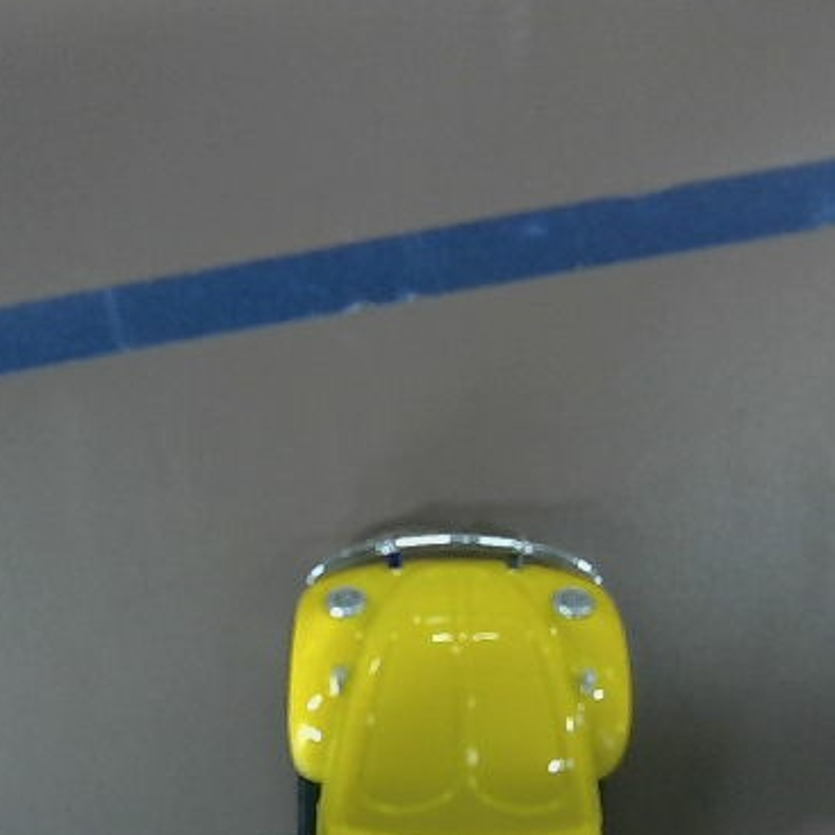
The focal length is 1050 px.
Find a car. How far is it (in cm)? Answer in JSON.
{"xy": [460, 658], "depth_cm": 14.7}
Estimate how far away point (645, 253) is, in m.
0.164
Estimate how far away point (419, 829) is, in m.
0.138
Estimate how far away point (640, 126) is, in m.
0.162
